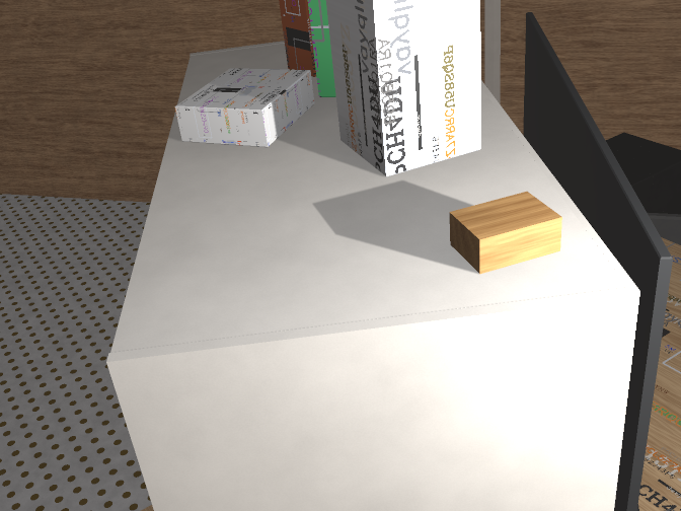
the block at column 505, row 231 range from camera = 38 centimeters
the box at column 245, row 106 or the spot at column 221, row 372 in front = the spot at column 221, row 372
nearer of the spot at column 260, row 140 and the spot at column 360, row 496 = the spot at column 360, row 496
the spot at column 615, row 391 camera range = 38 centimeters
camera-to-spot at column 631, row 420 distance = 62 centimeters
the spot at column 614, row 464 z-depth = 41 centimeters
